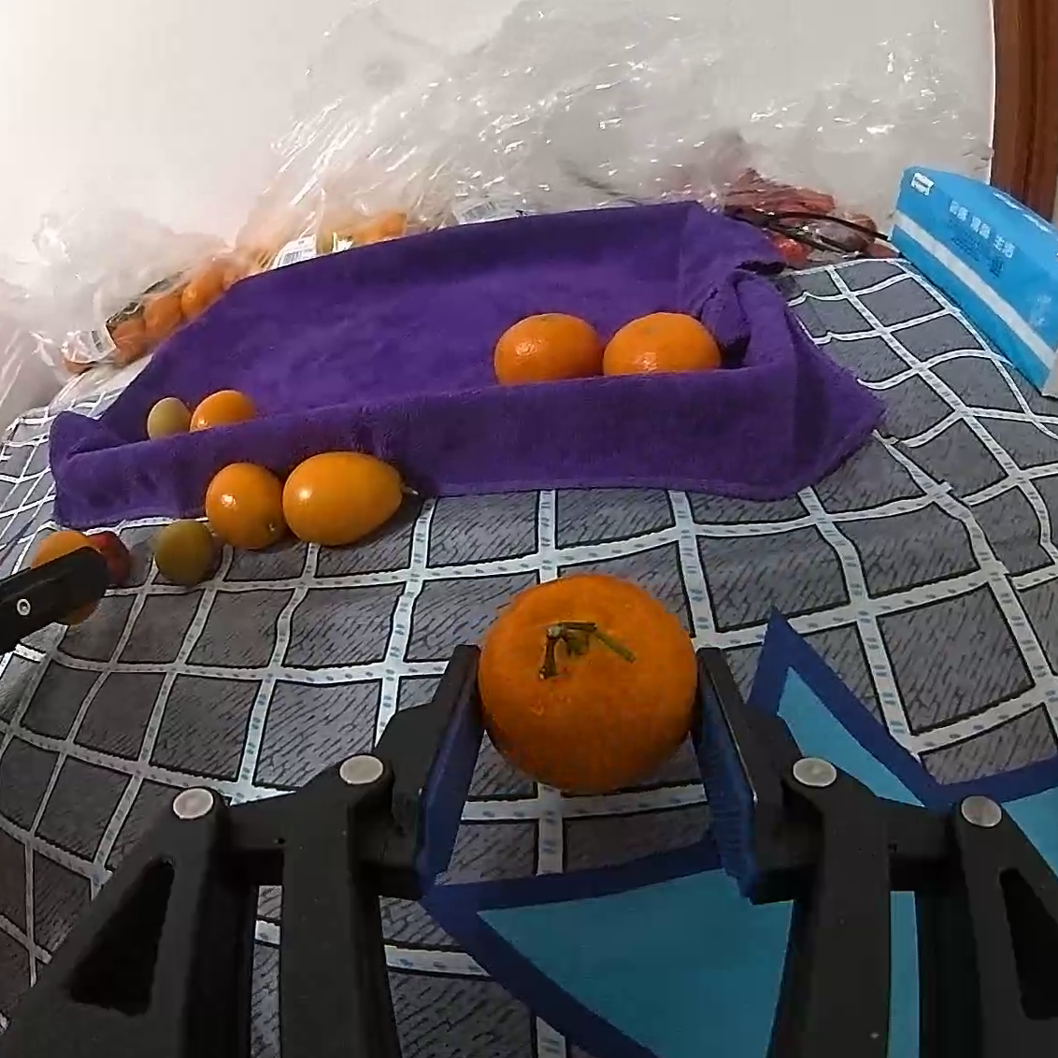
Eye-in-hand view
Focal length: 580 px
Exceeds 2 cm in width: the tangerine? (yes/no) yes
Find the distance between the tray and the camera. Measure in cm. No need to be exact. 30 cm
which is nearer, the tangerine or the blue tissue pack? the tangerine
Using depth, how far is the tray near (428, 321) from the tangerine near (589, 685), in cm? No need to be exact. 26 cm
